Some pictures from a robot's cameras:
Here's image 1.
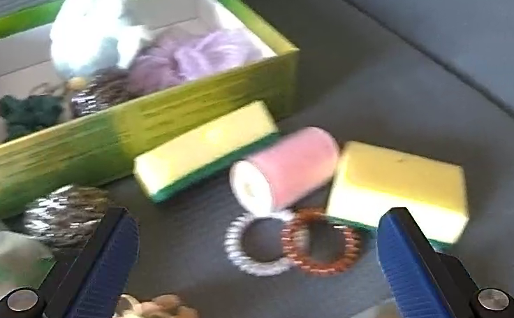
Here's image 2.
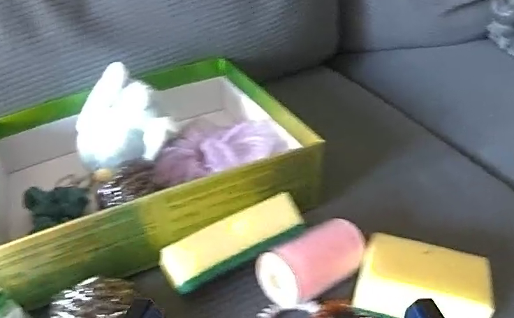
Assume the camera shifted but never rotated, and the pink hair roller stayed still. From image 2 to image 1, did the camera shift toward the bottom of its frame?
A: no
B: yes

B

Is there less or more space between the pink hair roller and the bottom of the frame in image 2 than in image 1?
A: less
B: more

A

